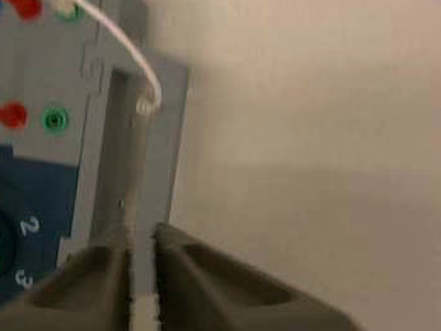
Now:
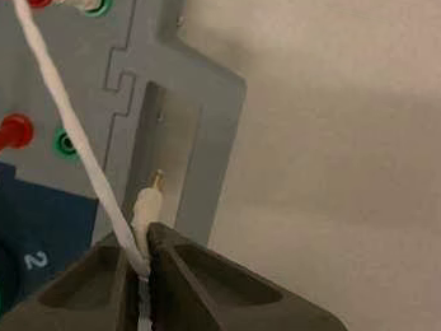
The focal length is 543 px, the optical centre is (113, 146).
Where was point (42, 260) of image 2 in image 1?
[35, 225]
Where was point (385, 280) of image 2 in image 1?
[339, 258]
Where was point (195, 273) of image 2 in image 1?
on the gripper
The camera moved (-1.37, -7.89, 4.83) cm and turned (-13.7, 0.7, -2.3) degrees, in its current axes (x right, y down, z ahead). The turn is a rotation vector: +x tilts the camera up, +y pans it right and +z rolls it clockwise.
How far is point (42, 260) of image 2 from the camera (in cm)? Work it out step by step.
Match in image 1: (35, 225)
Lens distortion: small
Corrected for the turn = (35, 225) rotated by (13.7, -0.7, 2.3) degrees = (28, 91)
Shift in y = 91 - 260 = -169 px
Pixels from centre = 91 - 146 = -55 px
Depth = (focal length * move down - pixels from centre * move ahead) / shift = (543 * (-7.89) - (-55) * 4.83) / (-169) = (-4284.27 - (-265.65)) / (-169) = -4018.62 / (-169) = 23.8 cm
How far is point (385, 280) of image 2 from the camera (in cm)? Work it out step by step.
Match in image 1: (339, 258)
Lens distortion: small
Corrected for the turn = (339, 258) rotated by (13.7, -0.7, 2.3) degrees = (324, 135)
Shift in y = 135 - 280 = -145 px
Pixels from centre = 135 - 146 = -11 px
Depth = (focal length * move down - pixels from centre * move ahead) / shift = (543 * (-7.89) - (-11) * 4.83) / (-145) = (-4284.27 - (-53.13)) / (-145) = -4231.14 / (-145) = 29.2 cm
